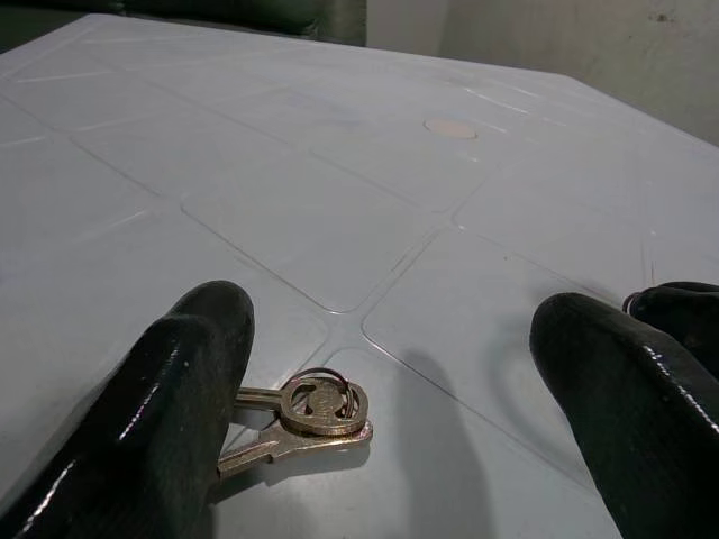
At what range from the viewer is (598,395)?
0.08 metres

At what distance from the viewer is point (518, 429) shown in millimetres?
143

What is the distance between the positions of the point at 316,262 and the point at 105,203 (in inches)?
4.03

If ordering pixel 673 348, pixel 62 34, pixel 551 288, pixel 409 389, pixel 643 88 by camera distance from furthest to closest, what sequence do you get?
pixel 643 88
pixel 62 34
pixel 551 288
pixel 409 389
pixel 673 348

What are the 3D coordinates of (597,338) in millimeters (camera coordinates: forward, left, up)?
(79, -41, -13)

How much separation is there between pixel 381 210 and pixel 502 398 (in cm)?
13.0

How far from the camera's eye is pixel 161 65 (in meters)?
0.44

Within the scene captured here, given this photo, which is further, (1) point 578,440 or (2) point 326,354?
(2) point 326,354

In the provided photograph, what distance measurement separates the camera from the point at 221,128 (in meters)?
0.32

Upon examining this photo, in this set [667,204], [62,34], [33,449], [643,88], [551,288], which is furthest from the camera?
[643,88]

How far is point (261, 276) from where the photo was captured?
185 millimetres

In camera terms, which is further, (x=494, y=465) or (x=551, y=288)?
(x=551, y=288)

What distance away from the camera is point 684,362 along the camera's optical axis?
6.8 cm

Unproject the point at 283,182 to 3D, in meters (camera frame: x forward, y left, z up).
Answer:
(0.263, 0.044, 0.047)

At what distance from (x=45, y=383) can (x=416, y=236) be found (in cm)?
16.6

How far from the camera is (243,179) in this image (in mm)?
257

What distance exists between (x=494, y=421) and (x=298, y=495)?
6.6 centimetres

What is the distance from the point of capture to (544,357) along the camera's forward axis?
9.8 centimetres

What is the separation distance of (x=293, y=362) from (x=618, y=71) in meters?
1.05

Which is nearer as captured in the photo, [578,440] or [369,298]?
[578,440]

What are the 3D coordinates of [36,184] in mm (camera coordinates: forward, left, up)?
(216, 152, 37)

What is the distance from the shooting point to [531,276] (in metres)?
0.22

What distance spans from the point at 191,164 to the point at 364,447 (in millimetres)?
199
